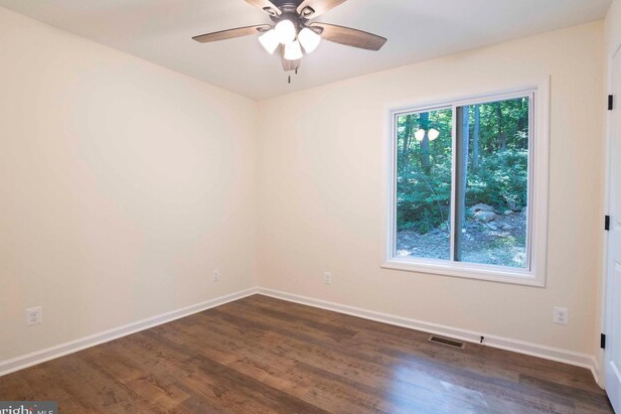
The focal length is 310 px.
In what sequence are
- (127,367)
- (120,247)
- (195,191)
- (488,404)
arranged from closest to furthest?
(488,404)
(127,367)
(120,247)
(195,191)

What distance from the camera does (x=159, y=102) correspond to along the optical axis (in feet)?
10.0

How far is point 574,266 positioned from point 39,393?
12.2 feet

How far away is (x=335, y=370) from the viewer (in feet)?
7.33

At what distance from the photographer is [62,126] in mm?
2424

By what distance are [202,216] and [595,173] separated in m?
3.47

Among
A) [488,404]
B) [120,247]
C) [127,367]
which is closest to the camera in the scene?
[488,404]

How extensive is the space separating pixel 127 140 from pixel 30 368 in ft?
6.14

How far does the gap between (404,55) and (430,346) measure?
251cm

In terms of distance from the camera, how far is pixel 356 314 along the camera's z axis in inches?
131

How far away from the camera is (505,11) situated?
2.14 metres

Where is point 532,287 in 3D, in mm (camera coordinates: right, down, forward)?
(1745, 631, 2465)

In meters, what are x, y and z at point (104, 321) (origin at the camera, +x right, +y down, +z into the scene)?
(-1.76, 0.98, 2.68)

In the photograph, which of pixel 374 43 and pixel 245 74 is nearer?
pixel 374 43

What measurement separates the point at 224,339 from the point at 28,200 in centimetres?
182

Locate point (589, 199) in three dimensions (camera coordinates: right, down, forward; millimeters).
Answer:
(2000, -51, 2259)

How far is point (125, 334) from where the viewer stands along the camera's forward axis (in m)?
2.79

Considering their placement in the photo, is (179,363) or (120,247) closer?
(179,363)

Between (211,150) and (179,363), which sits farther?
(211,150)

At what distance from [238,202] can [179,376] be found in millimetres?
2128

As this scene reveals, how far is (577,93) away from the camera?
2291 mm

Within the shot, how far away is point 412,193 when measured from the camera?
316 centimetres

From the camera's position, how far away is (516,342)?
251cm
